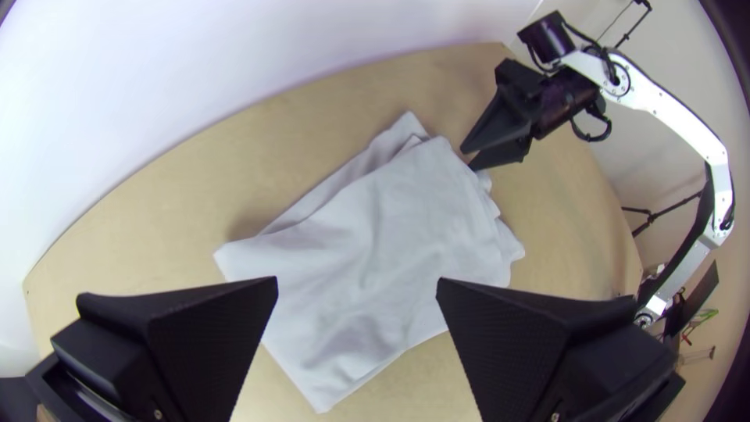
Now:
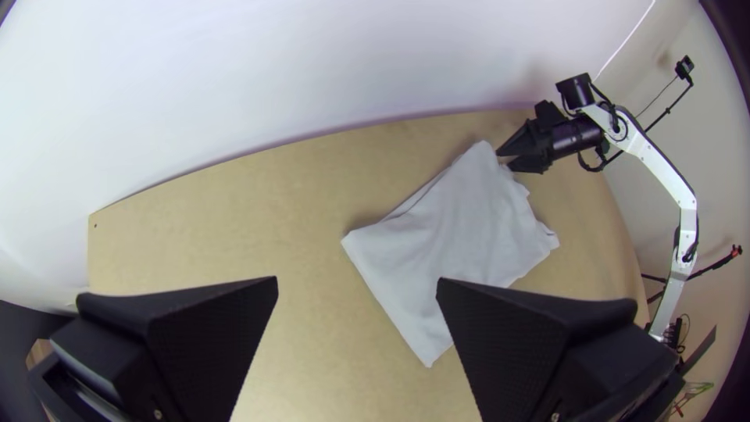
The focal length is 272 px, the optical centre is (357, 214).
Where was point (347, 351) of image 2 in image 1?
[252, 393]
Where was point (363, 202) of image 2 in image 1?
[237, 210]
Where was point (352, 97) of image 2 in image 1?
[207, 83]
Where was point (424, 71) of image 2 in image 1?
[292, 25]
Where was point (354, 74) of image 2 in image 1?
[194, 58]
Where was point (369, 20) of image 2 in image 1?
out of view
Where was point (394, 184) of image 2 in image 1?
[274, 177]
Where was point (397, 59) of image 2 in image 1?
[244, 20]
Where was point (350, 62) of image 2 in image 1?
[182, 46]
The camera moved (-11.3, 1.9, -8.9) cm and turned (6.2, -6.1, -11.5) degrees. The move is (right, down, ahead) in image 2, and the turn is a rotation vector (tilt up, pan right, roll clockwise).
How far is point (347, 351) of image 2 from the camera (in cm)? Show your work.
Same point in image 1: (252, 393)
Lens distortion: too large to triangulate
Estimated depth ≈ 30.6 cm
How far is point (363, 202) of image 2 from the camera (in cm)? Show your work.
Same point in image 1: (237, 210)
Lens distortion: too large to triangulate
Estimated depth ≈ 38.7 cm
